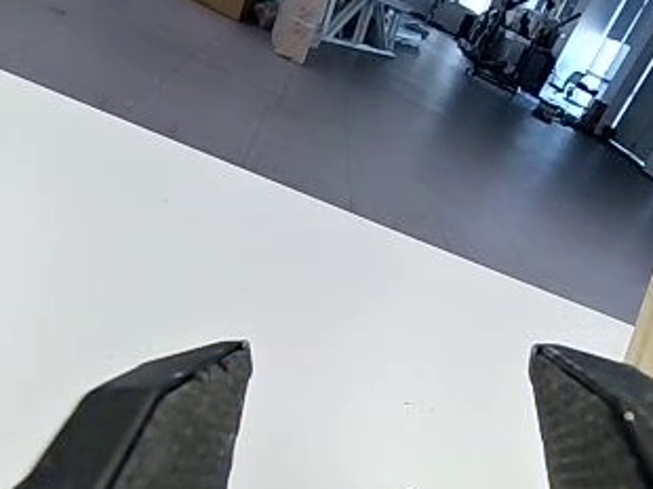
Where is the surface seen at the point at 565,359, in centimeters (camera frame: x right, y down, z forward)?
(3.3, 1.6, 8.4)

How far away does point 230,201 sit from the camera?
472 mm

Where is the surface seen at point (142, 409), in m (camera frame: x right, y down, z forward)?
(-0.019, 0.018, 0.069)

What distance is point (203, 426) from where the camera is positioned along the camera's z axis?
0.262 ft

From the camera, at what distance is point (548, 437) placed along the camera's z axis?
0.09m

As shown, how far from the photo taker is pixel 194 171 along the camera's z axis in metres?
0.49

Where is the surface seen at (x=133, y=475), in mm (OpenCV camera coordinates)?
(-19, 23, 63)

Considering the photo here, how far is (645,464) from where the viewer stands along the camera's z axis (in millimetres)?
57

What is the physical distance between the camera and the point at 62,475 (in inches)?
2.42

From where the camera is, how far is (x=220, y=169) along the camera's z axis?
512mm

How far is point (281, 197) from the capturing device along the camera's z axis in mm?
513

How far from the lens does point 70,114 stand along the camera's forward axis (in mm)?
496
